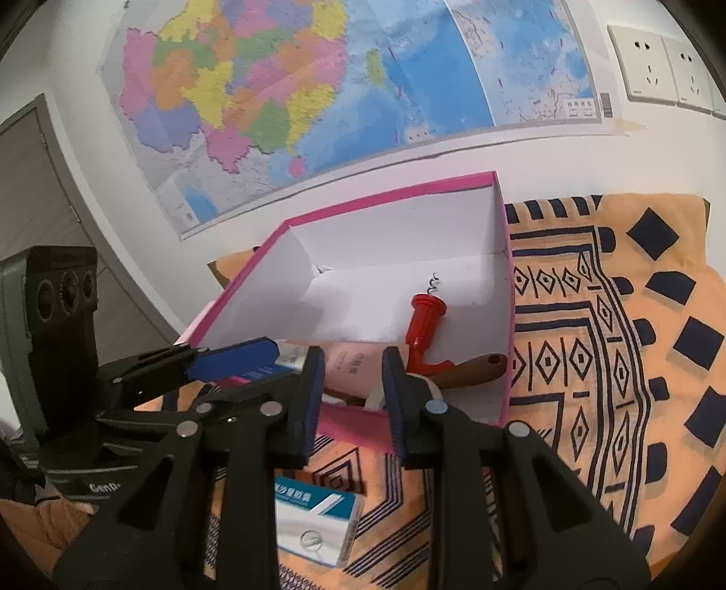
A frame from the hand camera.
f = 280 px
[INFO] the spot at <292, 172> depth (from camera): 38.8 cm
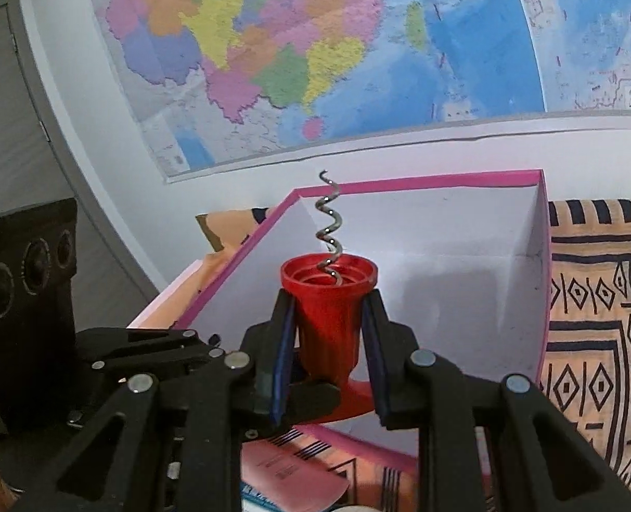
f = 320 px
[INFO] the spot at <218, 366> depth (from camera): 7.9 cm
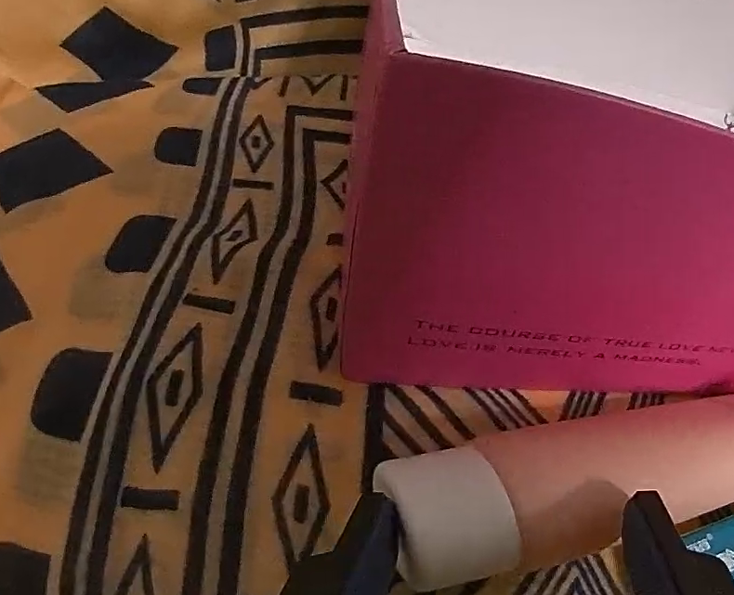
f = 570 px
[INFO] the spot at <675, 293> depth (from camera): 13.8 cm
